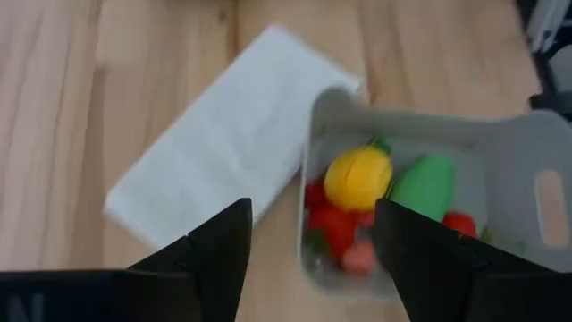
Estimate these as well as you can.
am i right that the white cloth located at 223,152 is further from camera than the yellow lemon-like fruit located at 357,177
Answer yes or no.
Yes
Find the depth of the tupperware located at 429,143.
27.9cm
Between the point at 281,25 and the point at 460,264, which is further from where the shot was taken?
The point at 281,25
